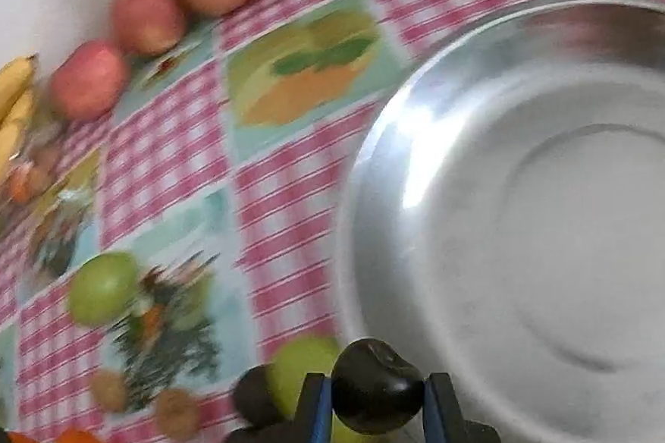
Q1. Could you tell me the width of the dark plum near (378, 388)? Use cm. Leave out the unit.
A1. 2.6

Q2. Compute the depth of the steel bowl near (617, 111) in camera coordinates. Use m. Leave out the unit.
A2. 0.192

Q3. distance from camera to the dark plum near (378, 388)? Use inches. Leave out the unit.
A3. 4.6

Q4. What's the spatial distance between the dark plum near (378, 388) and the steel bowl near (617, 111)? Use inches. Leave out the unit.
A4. 6.8

